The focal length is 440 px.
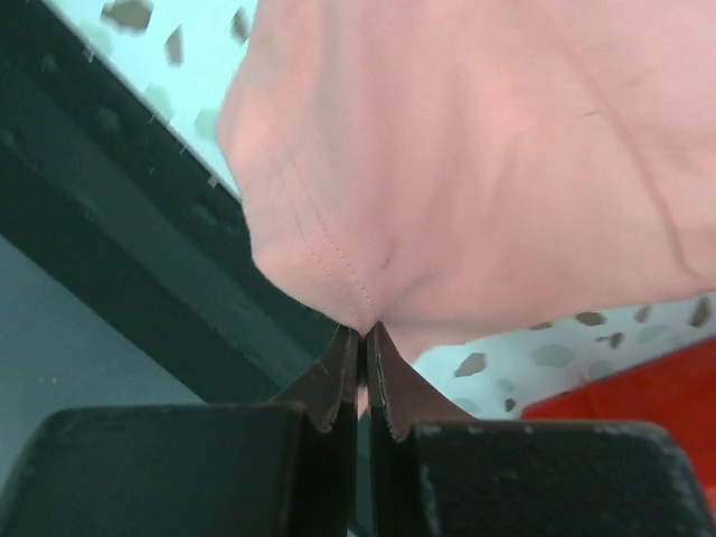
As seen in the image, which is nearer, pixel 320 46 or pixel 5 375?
pixel 320 46

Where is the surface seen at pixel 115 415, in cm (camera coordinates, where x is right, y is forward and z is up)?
(-1.9, 3.3, -1.1)

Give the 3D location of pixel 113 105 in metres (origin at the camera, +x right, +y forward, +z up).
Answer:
(-0.106, 0.182, 0.071)

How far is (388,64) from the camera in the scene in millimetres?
153

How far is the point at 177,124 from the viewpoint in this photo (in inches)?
7.26

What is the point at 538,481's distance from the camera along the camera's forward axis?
0.099 ft

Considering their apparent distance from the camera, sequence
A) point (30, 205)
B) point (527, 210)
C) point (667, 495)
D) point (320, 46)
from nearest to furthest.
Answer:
point (667, 495) → point (320, 46) → point (527, 210) → point (30, 205)

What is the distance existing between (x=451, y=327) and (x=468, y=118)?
86 mm

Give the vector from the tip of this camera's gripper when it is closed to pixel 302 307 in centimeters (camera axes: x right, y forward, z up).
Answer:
(-3.1, 7.3, 0.2)

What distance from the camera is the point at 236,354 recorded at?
0.241 m

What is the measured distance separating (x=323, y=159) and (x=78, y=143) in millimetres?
114

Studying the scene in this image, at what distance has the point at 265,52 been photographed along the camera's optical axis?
0.160 metres

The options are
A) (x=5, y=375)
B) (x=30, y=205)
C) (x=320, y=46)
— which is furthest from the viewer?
(x=5, y=375)

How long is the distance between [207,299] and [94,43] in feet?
0.392

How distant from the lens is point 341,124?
159mm

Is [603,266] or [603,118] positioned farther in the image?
[603,266]

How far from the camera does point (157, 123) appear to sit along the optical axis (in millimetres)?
184

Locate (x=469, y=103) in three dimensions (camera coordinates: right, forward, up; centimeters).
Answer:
(3.7, 16.1, 6.3)

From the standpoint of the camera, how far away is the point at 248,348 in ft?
0.782

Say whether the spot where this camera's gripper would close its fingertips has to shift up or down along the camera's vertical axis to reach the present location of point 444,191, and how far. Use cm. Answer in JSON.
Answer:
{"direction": "up", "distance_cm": 5.0}

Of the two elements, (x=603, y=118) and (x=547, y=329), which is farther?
(x=547, y=329)

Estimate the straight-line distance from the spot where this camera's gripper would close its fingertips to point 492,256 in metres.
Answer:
0.068

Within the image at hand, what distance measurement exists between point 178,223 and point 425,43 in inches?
5.26

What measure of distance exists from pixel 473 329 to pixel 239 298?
4.56 inches

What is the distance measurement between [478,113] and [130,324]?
207 mm

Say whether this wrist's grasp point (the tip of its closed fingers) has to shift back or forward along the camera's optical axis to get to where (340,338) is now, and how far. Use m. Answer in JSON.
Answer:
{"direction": "back", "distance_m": 0.029}

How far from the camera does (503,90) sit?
0.160m
